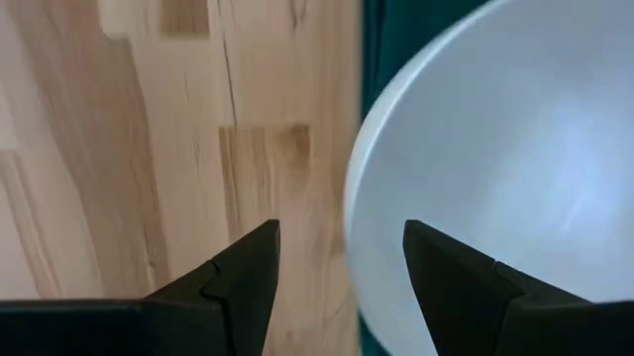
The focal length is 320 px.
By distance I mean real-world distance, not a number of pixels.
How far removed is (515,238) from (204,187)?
0.18 meters

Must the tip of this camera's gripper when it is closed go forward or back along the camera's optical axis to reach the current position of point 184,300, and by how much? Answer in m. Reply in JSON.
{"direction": "back", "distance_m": 0.053}

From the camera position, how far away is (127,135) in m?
0.15

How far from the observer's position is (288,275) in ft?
0.61

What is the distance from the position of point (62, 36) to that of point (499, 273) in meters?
0.18

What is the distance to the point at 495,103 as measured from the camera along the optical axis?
156mm

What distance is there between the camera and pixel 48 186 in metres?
0.15

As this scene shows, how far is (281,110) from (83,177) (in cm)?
10.1

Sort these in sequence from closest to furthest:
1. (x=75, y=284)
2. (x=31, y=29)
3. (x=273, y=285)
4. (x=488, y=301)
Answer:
1. (x=488, y=301)
2. (x=273, y=285)
3. (x=31, y=29)
4. (x=75, y=284)

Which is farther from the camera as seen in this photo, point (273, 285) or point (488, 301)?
point (273, 285)

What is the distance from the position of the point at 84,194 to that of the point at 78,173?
0.035ft

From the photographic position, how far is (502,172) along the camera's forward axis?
0.570 ft

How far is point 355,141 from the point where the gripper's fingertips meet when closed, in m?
0.07

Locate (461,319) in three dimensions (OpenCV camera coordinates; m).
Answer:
(0.032, 0.032, 0.073)

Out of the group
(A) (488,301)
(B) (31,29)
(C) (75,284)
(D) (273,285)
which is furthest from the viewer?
(C) (75,284)

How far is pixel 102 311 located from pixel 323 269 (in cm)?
15.9

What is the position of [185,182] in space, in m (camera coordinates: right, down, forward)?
(-0.067, 0.001, 0.161)

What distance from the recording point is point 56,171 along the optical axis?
0.494 ft

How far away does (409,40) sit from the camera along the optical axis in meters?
0.16

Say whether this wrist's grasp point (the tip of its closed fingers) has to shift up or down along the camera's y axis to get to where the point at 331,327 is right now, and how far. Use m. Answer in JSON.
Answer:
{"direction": "down", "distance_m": 0.073}

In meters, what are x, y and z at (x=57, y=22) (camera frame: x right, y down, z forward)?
(-0.110, -0.067, 0.134)

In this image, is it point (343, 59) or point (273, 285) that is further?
point (343, 59)

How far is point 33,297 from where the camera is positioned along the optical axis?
0.17m

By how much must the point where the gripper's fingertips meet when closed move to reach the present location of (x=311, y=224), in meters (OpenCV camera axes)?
(-0.014, 0.005, 0.068)

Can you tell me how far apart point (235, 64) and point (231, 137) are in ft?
0.11

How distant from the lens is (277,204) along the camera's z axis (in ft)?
0.56

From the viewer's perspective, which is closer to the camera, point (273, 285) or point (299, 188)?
point (273, 285)
